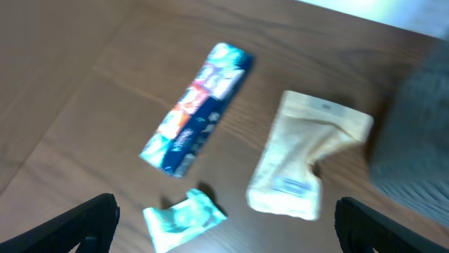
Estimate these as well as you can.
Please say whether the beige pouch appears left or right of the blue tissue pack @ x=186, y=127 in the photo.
right
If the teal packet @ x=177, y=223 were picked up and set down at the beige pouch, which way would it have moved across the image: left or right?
right
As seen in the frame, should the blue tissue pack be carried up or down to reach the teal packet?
down
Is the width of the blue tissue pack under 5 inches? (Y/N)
Y
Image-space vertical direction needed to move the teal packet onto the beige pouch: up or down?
up
